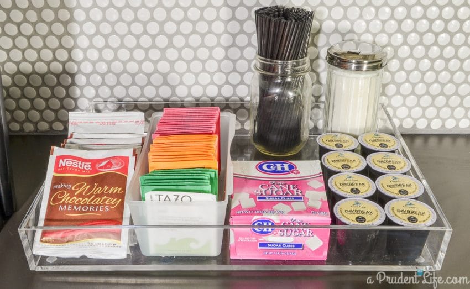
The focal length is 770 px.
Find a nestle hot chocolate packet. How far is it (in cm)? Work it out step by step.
Location: (85, 204)
Edge pixels: (70, 256), (100, 151)
Span in pixels = √((100 − 70)² + (256 − 151)²) = 109 px
Real span ≈ 11.2 cm
Depth = focal length × real span ÷ span in pixels = 770 × 11.2 ÷ 109 = 79.1 cm
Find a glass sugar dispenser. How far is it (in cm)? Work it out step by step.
Location: (353, 87)
Edge pixels: (346, 132), (359, 41)
Span in pixels = √((359 − 346)² + (132 − 41)²) = 92 px
Real span ≈ 10.7 cm
Depth = focal length × real span ÷ span in pixels = 770 × 10.7 ÷ 92 = 89.6 cm
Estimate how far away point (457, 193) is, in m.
0.876
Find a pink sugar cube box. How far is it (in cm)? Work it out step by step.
Location: (278, 209)
Edge pixels: (262, 161), (295, 258)
Span in pixels = √((295 − 262)² + (258 − 161)²) = 102 px
Real span ≈ 10.3 cm
Depth = focal length × real span ÷ span in pixels = 770 × 10.3 ÷ 102 = 77.8 cm
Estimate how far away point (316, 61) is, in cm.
93.8
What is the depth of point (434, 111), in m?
0.972
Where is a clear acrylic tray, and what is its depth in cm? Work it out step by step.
Location: (224, 261)
Edge pixels: (21, 227), (443, 214)
Span in pixels = √((443 − 21)² + (227 − 214)²) = 422 px
Real span ≈ 42.4 cm
Depth = focal length × real span ÷ span in pixels = 770 × 42.4 ÷ 422 = 77.4 cm
